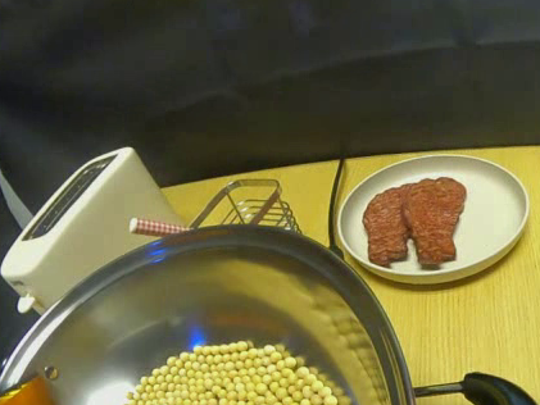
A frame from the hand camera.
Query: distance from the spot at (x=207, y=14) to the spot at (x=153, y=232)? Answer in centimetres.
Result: 35.4 centimetres.
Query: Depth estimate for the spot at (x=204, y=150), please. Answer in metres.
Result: 0.676 metres.
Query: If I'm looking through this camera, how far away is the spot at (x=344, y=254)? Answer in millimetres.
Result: 430 millimetres.
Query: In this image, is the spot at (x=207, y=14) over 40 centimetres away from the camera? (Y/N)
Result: Y.
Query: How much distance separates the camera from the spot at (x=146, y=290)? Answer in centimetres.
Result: 25.6 centimetres.
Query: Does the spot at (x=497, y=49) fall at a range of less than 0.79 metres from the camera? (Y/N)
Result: Y.
